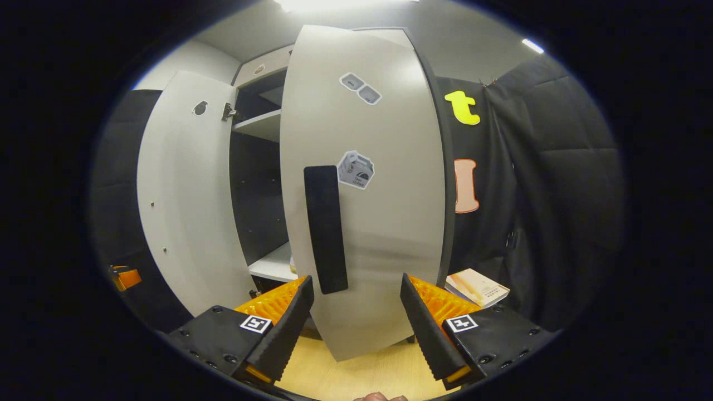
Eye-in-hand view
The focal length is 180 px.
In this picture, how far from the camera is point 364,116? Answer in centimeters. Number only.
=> 23.3
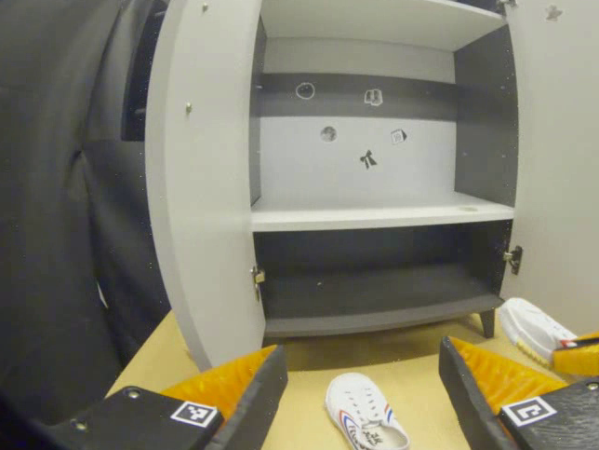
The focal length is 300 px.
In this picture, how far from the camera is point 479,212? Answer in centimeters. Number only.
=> 43.1
